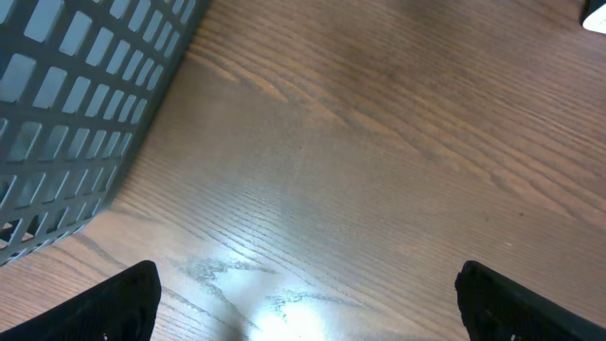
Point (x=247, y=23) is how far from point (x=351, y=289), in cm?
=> Roughly 32.5 cm.
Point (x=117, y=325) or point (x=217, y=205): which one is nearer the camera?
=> Point (x=117, y=325).
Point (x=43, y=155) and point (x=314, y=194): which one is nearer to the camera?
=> Point (x=43, y=155).
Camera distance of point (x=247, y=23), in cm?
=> Roughly 34.8 cm.
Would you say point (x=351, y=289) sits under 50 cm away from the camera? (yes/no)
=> Yes.
